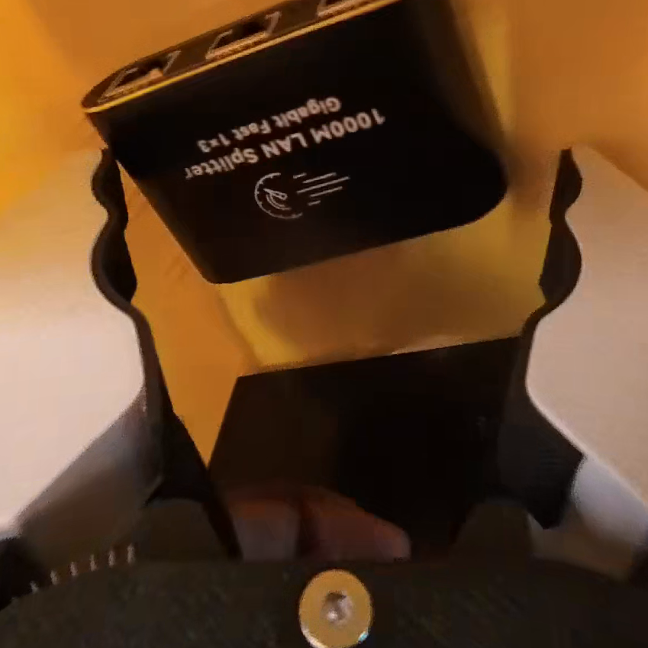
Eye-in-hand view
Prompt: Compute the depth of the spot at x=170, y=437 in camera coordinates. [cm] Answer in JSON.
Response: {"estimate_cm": 14}

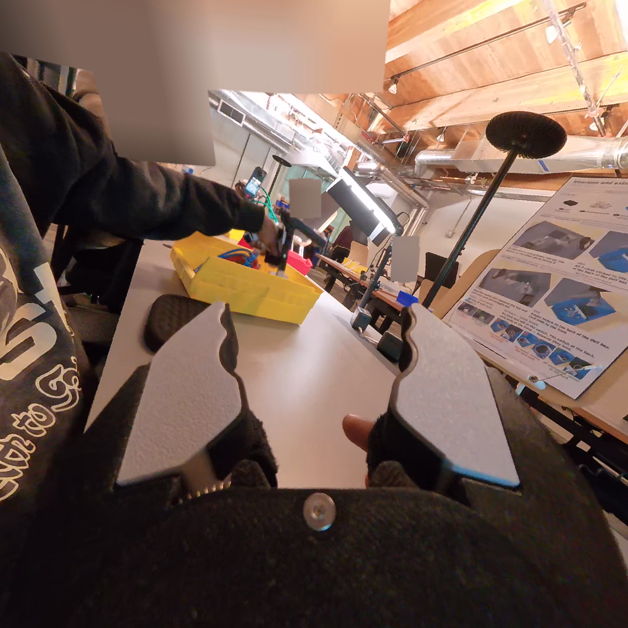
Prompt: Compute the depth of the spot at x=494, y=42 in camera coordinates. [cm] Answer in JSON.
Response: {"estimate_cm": 290}

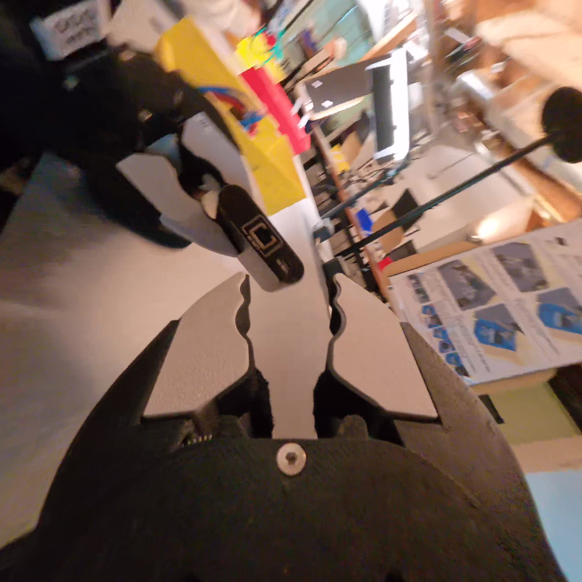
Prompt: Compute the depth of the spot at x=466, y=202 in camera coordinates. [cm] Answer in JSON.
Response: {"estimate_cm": 453}

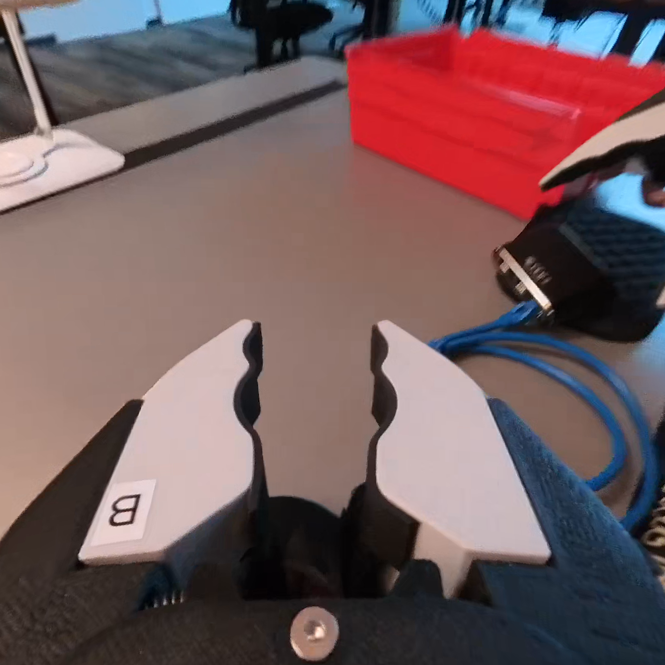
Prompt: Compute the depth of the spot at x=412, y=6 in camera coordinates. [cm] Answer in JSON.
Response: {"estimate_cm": 459}

